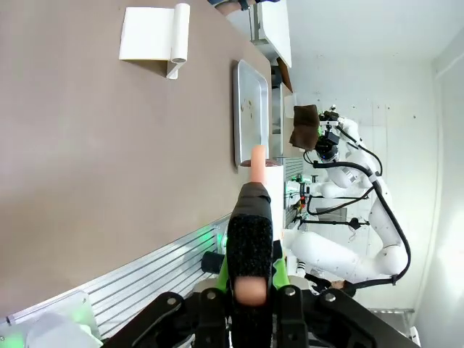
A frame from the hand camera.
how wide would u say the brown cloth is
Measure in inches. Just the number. 3.2
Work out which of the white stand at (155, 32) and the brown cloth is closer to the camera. white stand
